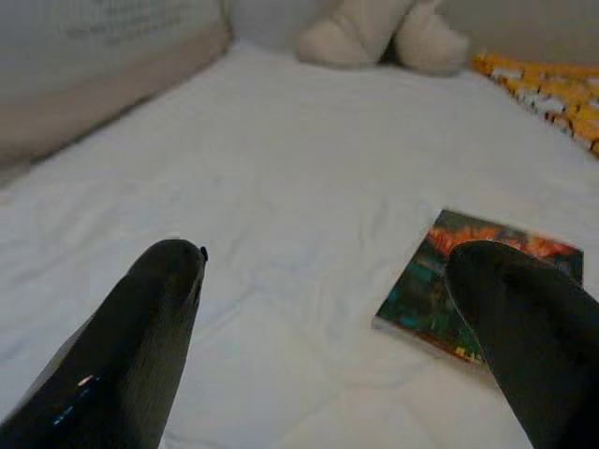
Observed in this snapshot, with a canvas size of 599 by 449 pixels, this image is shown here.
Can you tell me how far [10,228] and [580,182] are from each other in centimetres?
71.1

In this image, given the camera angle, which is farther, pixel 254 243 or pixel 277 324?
pixel 254 243

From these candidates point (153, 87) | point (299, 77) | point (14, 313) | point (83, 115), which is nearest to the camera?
point (14, 313)

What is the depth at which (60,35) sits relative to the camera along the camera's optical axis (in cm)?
51.3

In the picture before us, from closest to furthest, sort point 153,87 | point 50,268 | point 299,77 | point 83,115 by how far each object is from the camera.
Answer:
1. point 50,268
2. point 83,115
3. point 153,87
4. point 299,77

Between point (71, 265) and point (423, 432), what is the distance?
0.31 meters

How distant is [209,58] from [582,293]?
39.15 inches

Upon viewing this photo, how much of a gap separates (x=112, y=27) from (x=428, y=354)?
2.172 ft

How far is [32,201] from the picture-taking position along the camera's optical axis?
15.69 inches

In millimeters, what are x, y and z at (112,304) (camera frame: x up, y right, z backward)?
(-15, -34, -68)

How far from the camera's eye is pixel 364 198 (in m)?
0.46

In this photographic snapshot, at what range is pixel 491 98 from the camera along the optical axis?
0.87 m

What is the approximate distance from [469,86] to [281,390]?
924 mm

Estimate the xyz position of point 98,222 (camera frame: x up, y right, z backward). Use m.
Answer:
(0.001, -0.205, -0.381)

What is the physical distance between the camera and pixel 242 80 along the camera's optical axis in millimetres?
833

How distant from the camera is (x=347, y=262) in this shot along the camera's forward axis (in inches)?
14.27

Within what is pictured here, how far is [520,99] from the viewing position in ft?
2.86

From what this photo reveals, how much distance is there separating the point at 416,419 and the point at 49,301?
0.29m

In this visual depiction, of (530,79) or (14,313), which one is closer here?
(14,313)

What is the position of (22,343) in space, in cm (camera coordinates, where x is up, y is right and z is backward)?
(-8.5, -19.6, -26.6)

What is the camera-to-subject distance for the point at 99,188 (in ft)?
1.42

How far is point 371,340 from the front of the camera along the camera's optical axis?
0.29 meters
